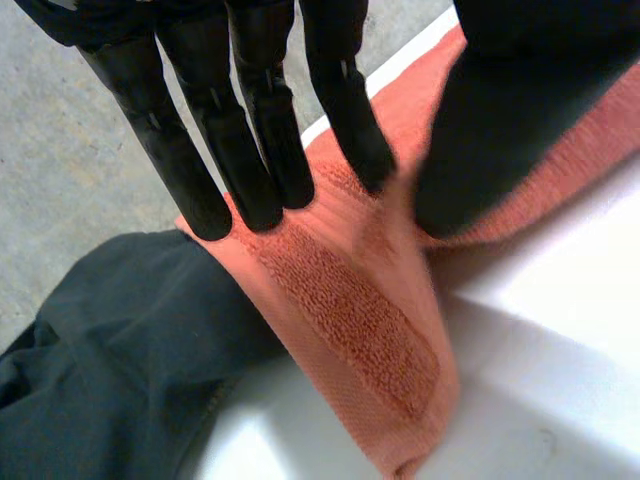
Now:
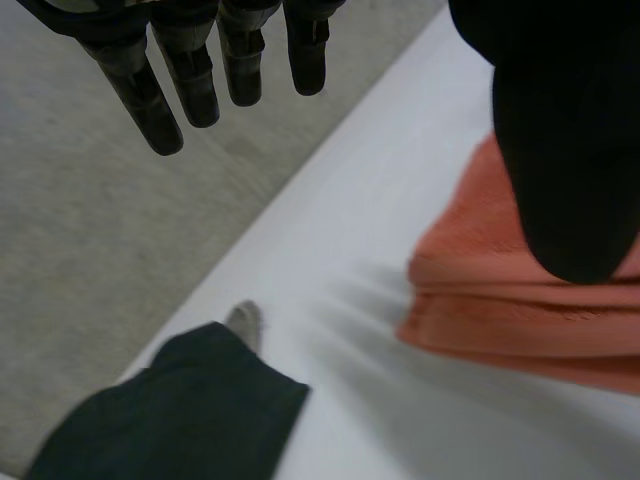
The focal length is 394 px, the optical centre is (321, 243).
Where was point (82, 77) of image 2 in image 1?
out of view
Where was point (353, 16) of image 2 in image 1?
out of view
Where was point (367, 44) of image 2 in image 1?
out of view
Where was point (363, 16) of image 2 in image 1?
out of view
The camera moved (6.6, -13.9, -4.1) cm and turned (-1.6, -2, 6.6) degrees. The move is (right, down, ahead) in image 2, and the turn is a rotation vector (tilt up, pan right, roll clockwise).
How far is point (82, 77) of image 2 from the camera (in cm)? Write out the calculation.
Match in image 1: out of view, so can't triangulate
Depth by eye ≈ 55.8 cm
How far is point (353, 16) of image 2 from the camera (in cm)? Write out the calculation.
Match in image 1: out of view, so can't triangulate
Depth by eye ≈ 72.7 cm
